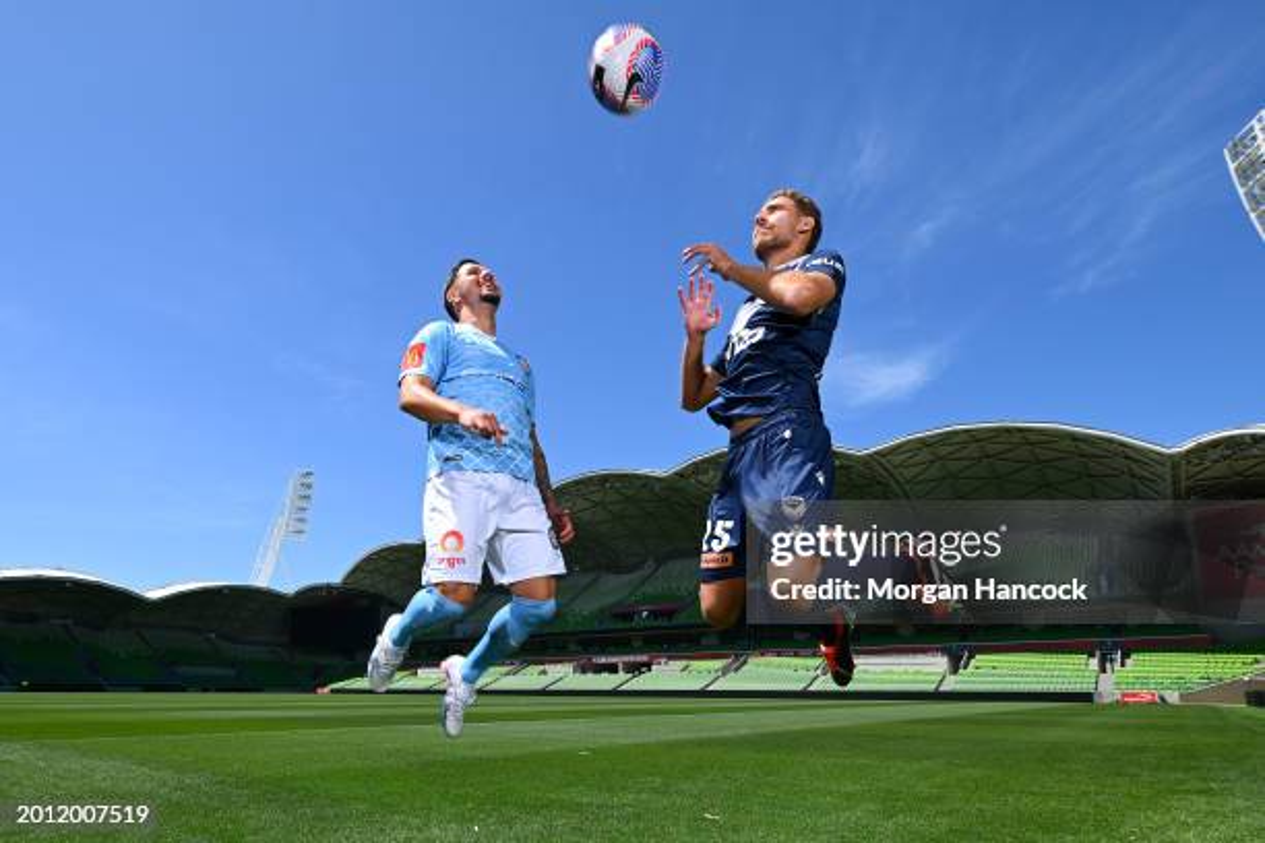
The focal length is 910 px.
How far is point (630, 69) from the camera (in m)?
3.631
